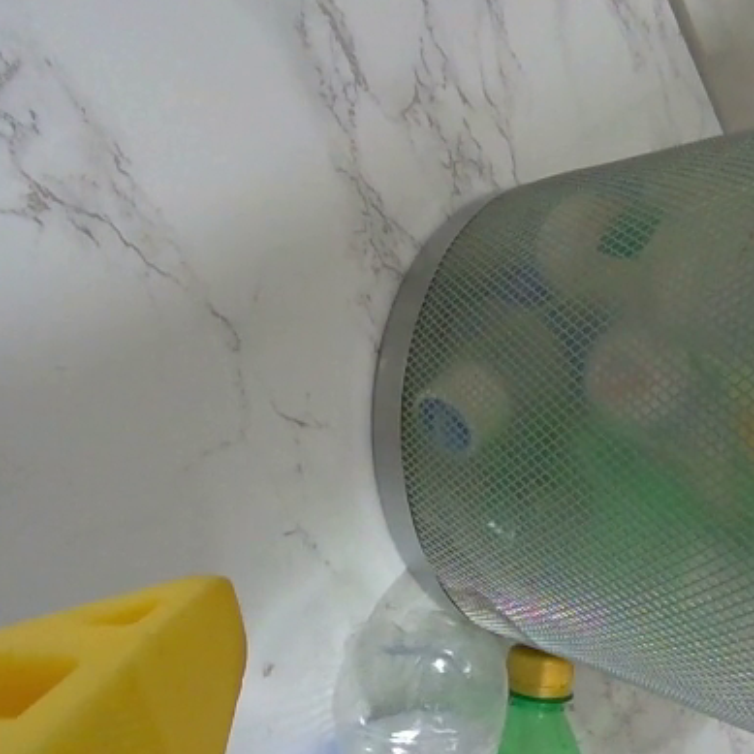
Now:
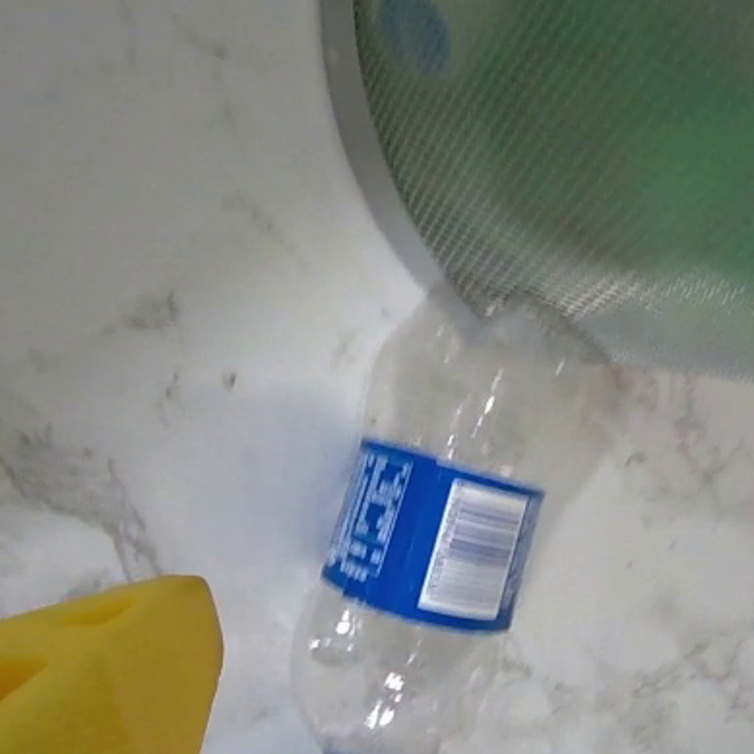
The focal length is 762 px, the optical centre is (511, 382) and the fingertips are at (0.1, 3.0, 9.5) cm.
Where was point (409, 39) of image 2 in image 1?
[441, 429]
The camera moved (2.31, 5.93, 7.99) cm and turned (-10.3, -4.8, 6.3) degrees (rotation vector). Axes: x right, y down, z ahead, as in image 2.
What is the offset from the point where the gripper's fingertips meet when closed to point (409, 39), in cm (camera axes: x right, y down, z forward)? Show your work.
Same point in image 1: (441, 429)
Lens distortion: small
Corrected for the turn = (441, 429) rotated by (10.3, 4.8, -6.3) degrees = (503, 296)
Disparity in y = 296 - 39 = 257 px
Pixels from centre = 296 - 382 = -86 px
Depth = (focal length * move down - pixels from centre * move ahead) / disparity = (762 * 5.93 - (-86) * 7.99) / 257 = (4518.66 - (-687.14)) / 257 = 5205.8 / 257 = 20.3 cm
Right of the camera = (x - centre x) * depth / focal length = (409 - 511) * 20.3 / 762 = -2.7 cm
Down from the camera = (y - centre y) * depth / focal length = (39 - 382) * 20.3 / 762 = -9.1 cm
Offset = (right, down, depth) - fingertips = (-2.7, -9.1, 20.3) - (0.1, 3.0, 9.5) = (-2.8, -12.1, 10.8) cm
Between the fingers? no
